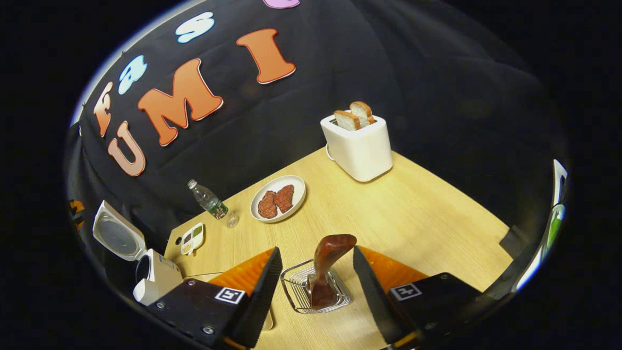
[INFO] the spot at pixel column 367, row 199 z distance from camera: 40.1 cm
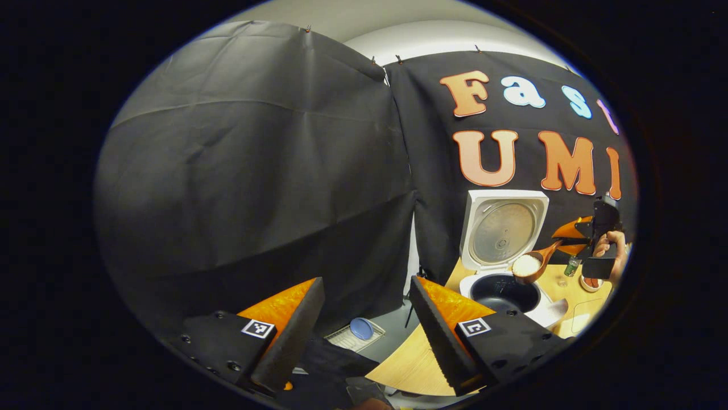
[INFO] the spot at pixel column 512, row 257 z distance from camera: 36.9 cm
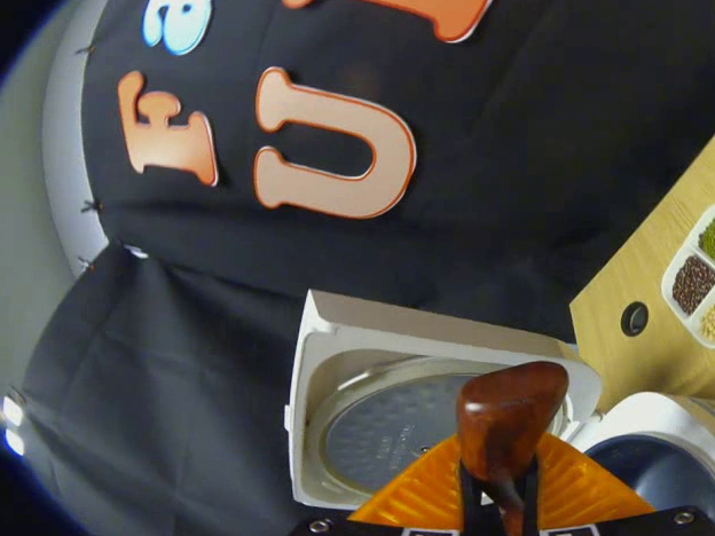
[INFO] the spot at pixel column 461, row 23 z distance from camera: 38.5 cm
